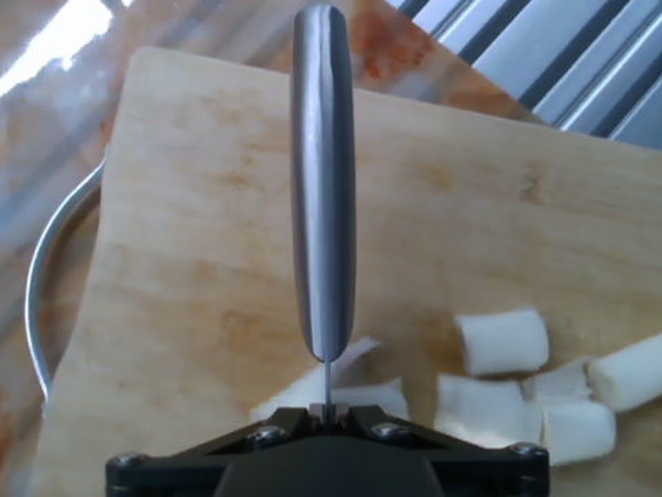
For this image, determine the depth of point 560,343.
approximately 297 millimetres
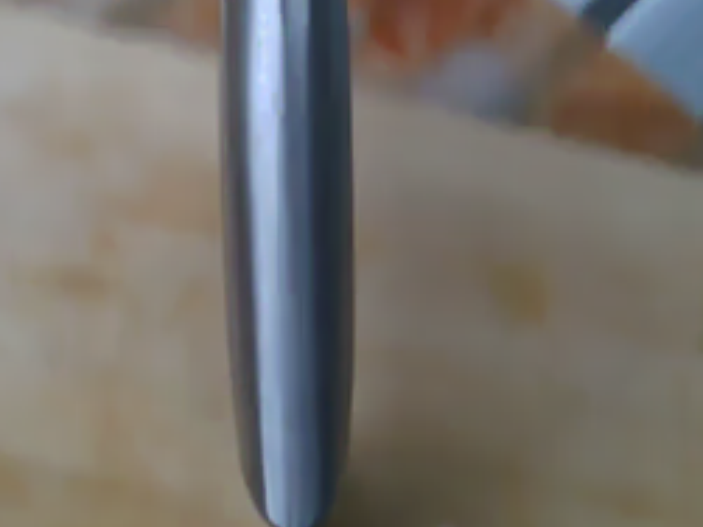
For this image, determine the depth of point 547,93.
approximately 285 millimetres
